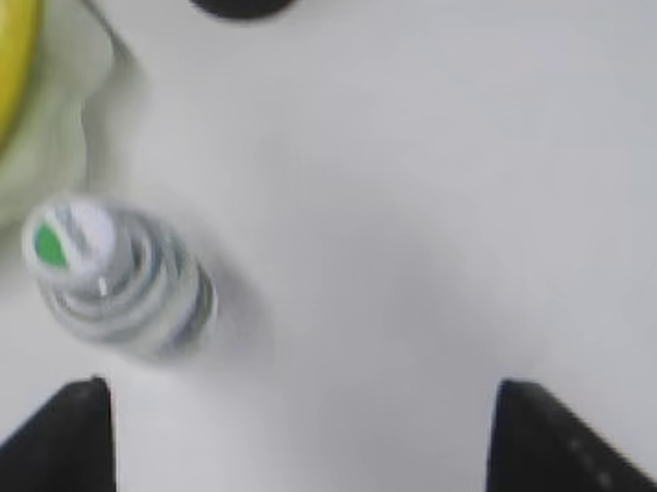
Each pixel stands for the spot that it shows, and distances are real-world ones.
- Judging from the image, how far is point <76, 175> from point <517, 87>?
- About 9.3 inches
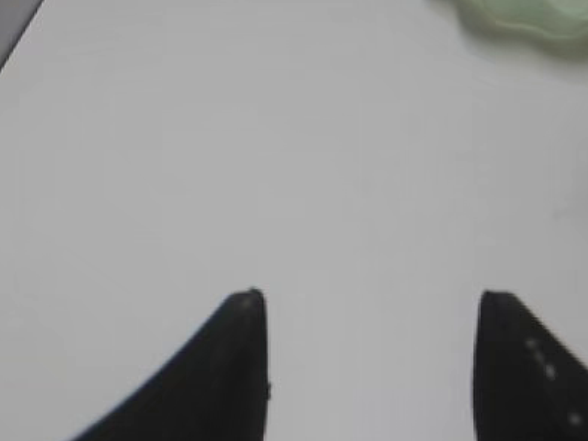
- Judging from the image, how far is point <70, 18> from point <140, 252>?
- About 9.6 inches
